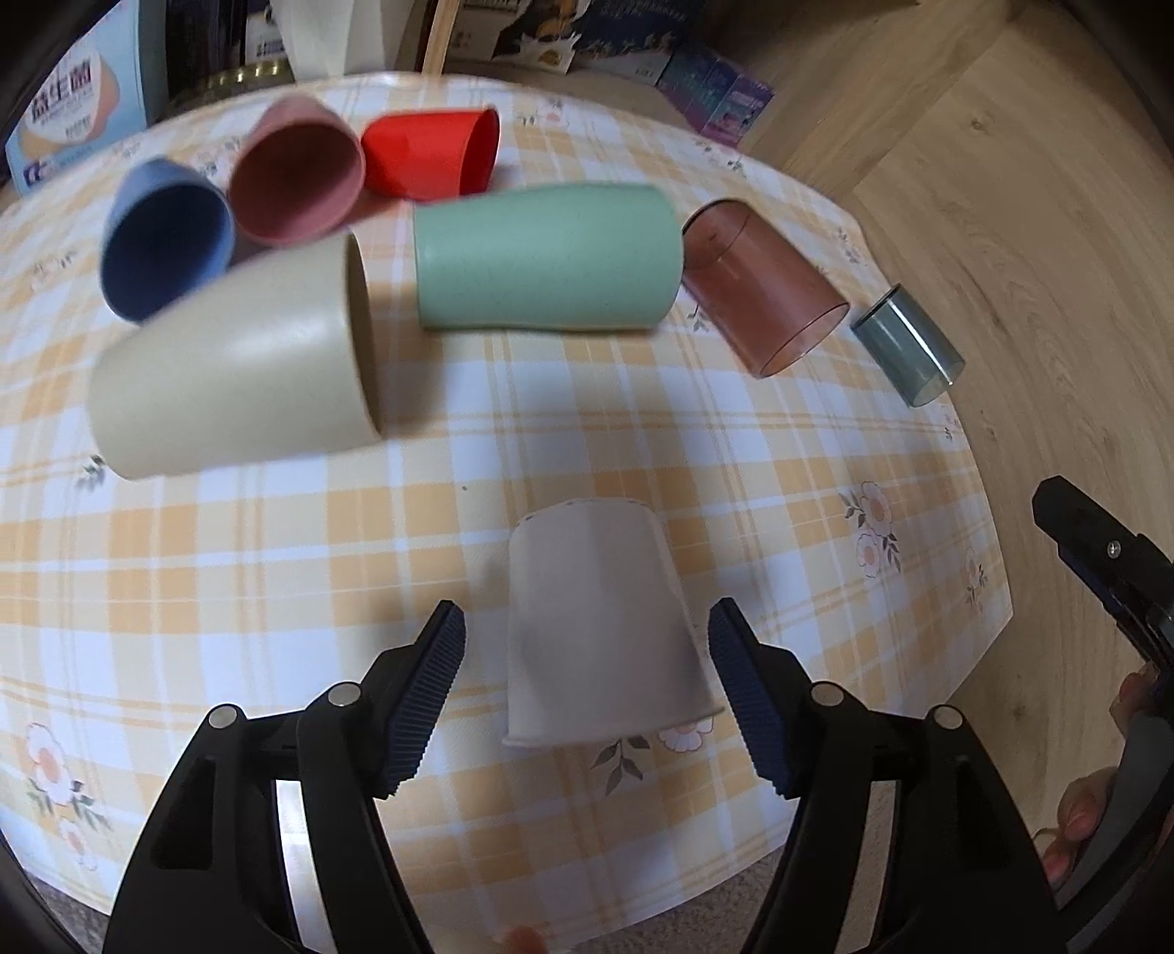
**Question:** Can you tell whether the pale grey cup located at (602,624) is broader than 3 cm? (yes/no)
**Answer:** yes

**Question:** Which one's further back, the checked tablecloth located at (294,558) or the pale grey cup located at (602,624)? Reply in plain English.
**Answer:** In this photo, of the checked tablecloth located at (294,558) and the pale grey cup located at (602,624), the more distant one is the checked tablecloth.

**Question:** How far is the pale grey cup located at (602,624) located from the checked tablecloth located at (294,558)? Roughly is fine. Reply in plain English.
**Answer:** The distance from the pale grey cup located at (602,624) to the checked tablecloth located at (294,558) is 0.11 m.

